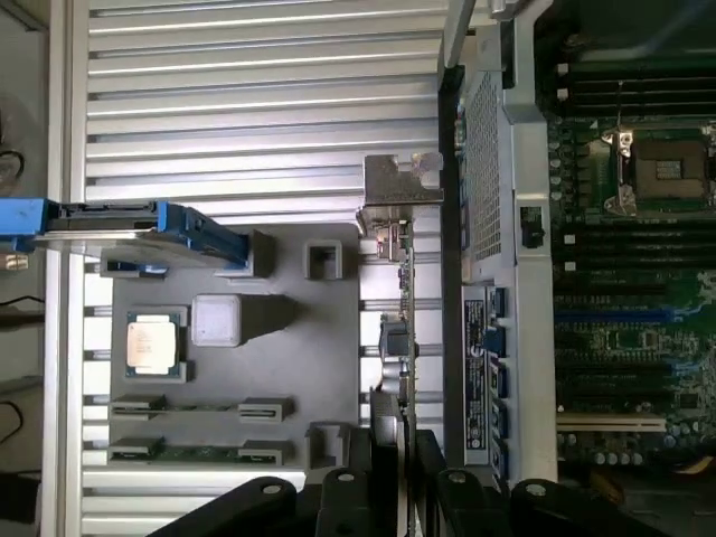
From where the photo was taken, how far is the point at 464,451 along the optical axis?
352mm

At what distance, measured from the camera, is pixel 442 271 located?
14.38 inches

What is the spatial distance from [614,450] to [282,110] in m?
0.39

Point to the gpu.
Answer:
(403, 297)

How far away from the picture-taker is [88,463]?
0.39 m

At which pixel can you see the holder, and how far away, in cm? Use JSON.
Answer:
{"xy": [324, 358], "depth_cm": 37.5}

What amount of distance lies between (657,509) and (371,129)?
35.6 cm

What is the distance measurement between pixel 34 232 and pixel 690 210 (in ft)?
1.48

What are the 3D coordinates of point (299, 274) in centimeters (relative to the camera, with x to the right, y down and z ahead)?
(-5.0, 0.1, 38.1)

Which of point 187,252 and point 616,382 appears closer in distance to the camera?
point 187,252

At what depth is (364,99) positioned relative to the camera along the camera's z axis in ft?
1.29

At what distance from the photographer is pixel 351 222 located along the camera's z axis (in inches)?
15.24

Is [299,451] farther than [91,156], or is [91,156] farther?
[91,156]

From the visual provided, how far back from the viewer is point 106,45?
0.41 meters

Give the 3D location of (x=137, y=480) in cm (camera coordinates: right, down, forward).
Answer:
(-19.5, 18.3, 38.6)

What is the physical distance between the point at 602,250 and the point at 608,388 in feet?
0.36

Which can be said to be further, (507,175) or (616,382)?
(616,382)

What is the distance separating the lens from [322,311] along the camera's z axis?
1.240ft

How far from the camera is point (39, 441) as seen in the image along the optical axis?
50.40 inches
